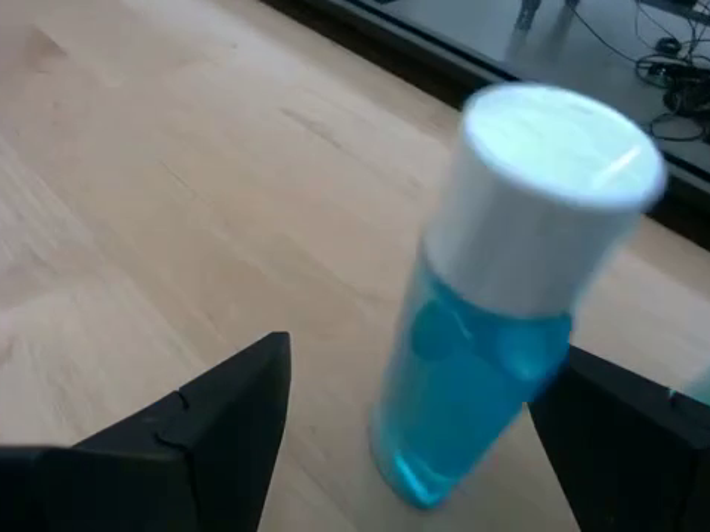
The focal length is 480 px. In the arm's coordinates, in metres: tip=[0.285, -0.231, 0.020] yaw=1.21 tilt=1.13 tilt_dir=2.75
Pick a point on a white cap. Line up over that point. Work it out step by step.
White cap: pixel (555, 183)
Where the gripper would land: (391, 405)
Gap right in the picture ~ 0.004 m
Gap up in the picture ~ -0.023 m (measured in the arm's xy plane; from this camera angle, the point appears above the landing spot)
Picture right, in the arm's axes = (cos(yaw), sin(yaw)) = (cos(1.21), sin(1.21)) = (0.353, 0.936)
Picture up, in the arm's axes = (-sin(yaw), cos(yaw)) = (-0.936, 0.353)
Move = gap right * picture right + gap up * picture up = 0.004 * (0.353, 0.936) + (-0.023) * (-0.936, 0.353) = (0.023, -0.004) m
Target = tip + move = (0.285, -0.231) + (0.023, -0.004) = (0.308, -0.235) m
Distance to move = sqrt(0.023**2 + (-0.004)**2) = 0.023 m
Lined up already (within 0.02 m)? 0.023 >= 0.02, so no
